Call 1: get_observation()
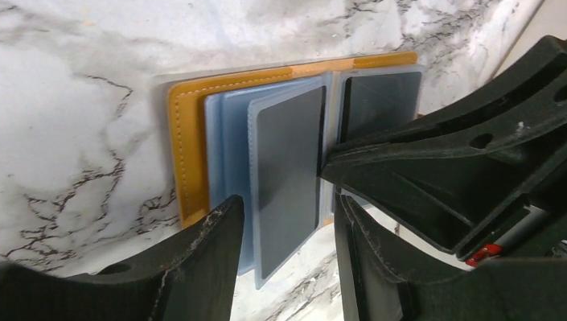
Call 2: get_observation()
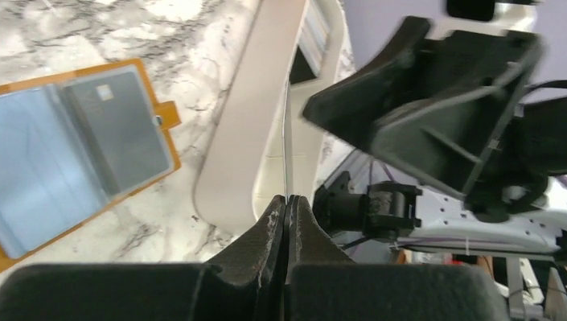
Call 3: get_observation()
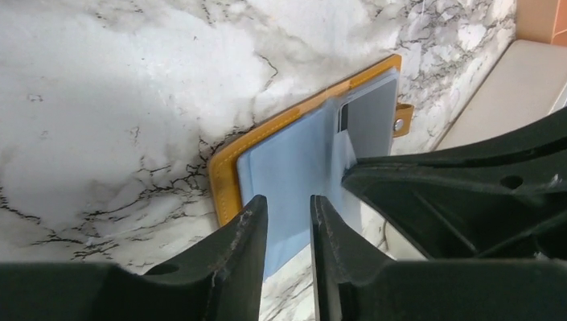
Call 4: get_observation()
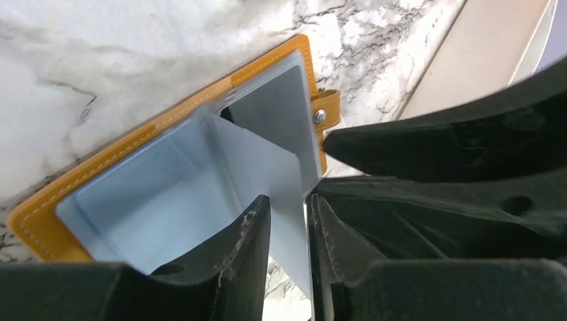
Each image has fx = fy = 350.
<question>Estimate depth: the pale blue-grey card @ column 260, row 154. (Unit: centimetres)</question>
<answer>about 14.1 cm</answer>
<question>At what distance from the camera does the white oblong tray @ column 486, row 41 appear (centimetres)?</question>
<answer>about 32.9 cm</answer>
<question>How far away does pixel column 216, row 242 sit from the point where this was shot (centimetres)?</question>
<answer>about 9.4 cm</answer>
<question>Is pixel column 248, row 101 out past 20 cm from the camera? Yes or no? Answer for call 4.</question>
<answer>no</answer>
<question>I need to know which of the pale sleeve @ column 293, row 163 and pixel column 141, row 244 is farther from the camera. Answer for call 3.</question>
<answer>the pale sleeve @ column 293, row 163</answer>
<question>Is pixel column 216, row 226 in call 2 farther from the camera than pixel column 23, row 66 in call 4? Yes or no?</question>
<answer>yes</answer>
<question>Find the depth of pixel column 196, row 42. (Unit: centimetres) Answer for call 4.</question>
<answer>about 15.1 cm</answer>
